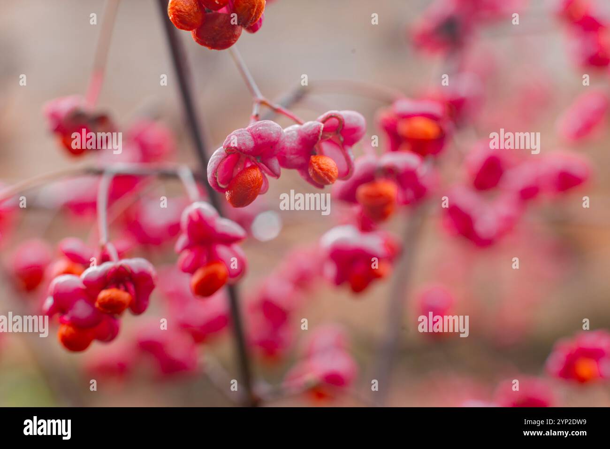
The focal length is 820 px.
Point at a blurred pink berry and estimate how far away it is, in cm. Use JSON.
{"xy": [385, 183], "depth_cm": 13.7}
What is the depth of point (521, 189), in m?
0.182
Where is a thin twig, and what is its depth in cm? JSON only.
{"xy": [397, 303], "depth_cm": 18.7}
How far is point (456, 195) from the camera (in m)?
0.169
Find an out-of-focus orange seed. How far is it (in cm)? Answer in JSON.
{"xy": [377, 198], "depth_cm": 13.6}
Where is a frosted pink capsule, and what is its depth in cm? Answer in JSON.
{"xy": [209, 243], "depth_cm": 12.7}
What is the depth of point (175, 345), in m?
0.191
